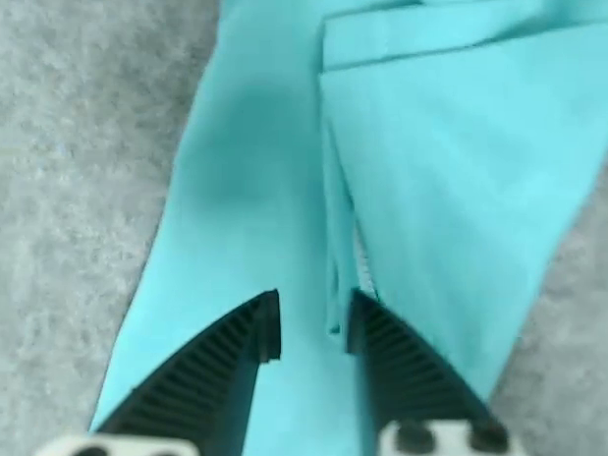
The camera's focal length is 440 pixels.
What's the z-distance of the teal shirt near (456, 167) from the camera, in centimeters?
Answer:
13.9 cm
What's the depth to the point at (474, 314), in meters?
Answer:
0.149 m
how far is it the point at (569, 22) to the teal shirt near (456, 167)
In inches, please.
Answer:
2.0 in
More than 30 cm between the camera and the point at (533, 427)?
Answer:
nope
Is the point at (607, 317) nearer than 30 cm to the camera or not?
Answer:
yep
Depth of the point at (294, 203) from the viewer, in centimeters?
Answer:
15.3 cm
